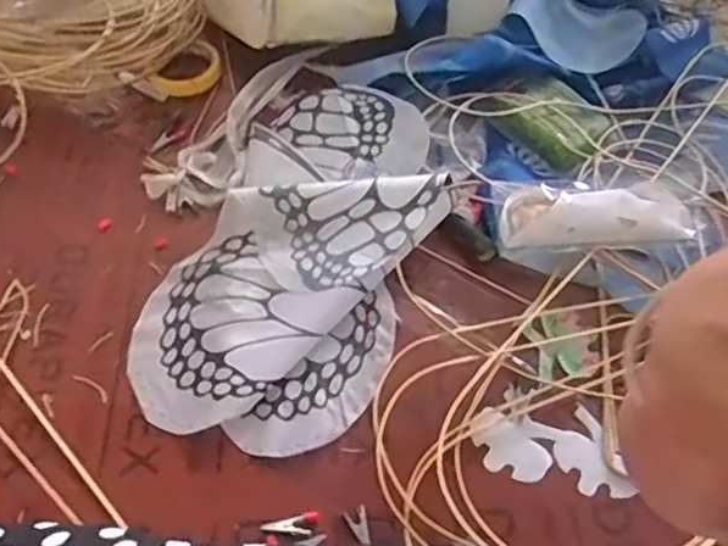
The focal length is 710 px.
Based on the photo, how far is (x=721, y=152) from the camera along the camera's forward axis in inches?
32.09

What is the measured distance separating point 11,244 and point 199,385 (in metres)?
0.277

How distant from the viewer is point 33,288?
73.8 cm

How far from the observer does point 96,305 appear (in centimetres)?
73.3

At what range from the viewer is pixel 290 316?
27.34 inches

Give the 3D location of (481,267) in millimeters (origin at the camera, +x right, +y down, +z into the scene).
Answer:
(124, -6, 747)

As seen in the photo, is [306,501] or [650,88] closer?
[306,501]

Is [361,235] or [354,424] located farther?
[361,235]

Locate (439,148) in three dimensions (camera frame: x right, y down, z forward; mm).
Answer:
(89, -147, 828)

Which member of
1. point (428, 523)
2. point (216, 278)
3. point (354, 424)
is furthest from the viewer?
point (216, 278)

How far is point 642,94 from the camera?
86.3 cm

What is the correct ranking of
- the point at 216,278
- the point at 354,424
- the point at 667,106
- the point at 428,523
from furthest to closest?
the point at 667,106 > the point at 216,278 > the point at 354,424 > the point at 428,523

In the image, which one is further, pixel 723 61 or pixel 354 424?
pixel 723 61

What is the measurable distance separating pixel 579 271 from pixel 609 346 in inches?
3.76

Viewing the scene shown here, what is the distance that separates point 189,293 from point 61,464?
19.9cm

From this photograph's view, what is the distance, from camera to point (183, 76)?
927mm

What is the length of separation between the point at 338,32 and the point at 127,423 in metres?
0.537

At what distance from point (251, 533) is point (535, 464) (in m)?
0.255

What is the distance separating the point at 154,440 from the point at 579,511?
0.382 metres

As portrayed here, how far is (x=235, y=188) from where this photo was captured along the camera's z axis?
0.788 m

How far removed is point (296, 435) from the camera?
63.4 cm

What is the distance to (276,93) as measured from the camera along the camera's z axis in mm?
916

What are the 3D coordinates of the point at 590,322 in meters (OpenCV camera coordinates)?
(0.231, 0.050, 0.712)
